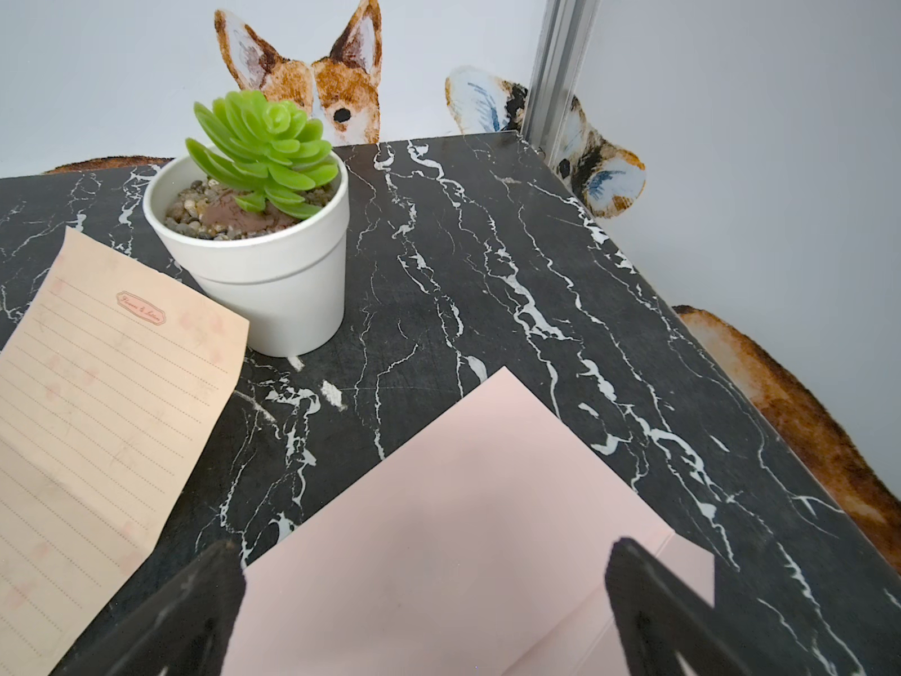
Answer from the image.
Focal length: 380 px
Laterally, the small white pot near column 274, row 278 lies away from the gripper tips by 7 cm to the left.
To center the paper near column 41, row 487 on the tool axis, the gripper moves 18 cm to the left and 5 cm down.
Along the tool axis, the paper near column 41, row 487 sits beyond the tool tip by 6 cm.
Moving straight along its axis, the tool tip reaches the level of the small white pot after 10 cm.
